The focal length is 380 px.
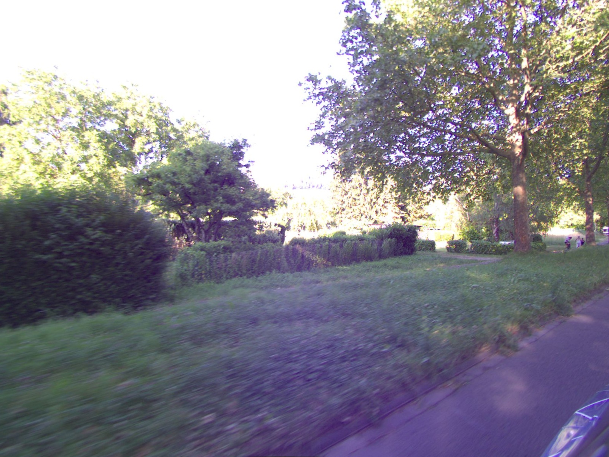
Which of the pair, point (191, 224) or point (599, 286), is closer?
point (599, 286)

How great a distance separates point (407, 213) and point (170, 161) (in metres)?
60.1

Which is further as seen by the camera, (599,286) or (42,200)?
(599,286)

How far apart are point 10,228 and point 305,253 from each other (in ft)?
46.9

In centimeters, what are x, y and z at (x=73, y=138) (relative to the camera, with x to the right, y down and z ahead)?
(-1989, -749, 3147)

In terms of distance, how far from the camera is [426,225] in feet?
205

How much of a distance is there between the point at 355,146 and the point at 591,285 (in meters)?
8.27

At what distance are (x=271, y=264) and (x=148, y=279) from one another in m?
8.51

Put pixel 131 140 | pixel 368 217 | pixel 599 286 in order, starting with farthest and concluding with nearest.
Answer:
pixel 368 217 → pixel 131 140 → pixel 599 286

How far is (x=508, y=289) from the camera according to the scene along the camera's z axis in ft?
23.8

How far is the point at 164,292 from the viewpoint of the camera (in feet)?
38.7

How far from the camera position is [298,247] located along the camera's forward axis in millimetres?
19936

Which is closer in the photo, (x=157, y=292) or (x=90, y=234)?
(x=90, y=234)

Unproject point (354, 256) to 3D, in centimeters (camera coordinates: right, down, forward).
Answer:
(317, 167, 2412)

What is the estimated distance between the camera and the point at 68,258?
8084mm

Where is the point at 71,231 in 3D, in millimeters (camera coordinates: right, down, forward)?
(-5421, 72, 8515)

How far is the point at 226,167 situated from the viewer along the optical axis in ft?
58.4

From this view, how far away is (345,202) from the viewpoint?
71.6 metres

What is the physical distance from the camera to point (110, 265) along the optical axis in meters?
9.09

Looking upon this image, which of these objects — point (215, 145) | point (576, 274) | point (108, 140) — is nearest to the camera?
point (576, 274)

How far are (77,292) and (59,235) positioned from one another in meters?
1.33

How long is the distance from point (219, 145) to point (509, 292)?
1433cm

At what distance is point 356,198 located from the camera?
238 ft
